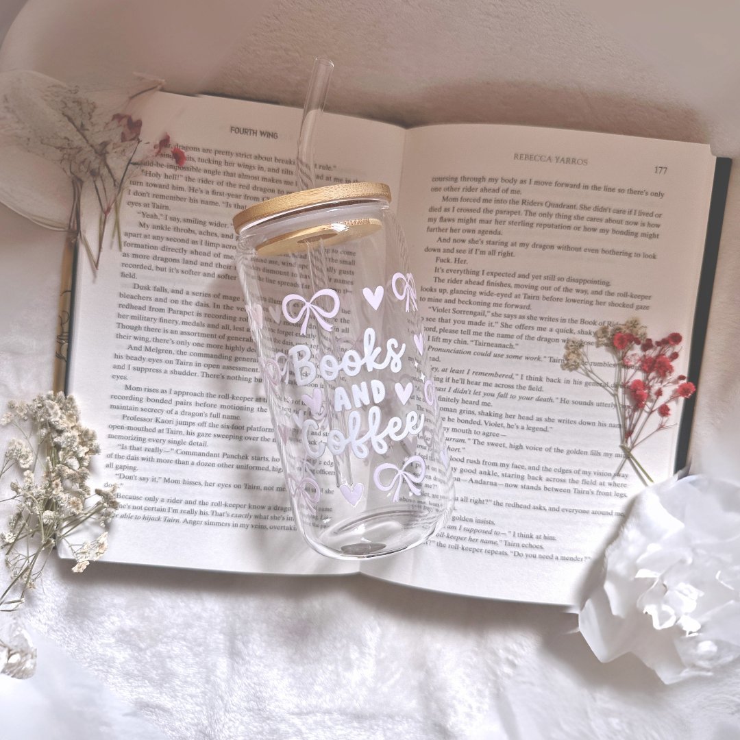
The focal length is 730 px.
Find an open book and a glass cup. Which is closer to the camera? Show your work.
Open book: pixel (477, 306), depth ≈ 35.3 cm
Glass cup: pixel (346, 369), depth ≈ 31.8 cm
Depths: 31.8 < 35.3
Closer to the camera: glass cup
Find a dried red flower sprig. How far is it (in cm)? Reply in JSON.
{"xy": [635, 381], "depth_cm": 35.3}
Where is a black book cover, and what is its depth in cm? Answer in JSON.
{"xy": [703, 301], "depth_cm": 35.3}
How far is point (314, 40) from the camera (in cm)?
34.3
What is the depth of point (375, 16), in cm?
34.1
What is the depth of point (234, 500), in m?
0.358
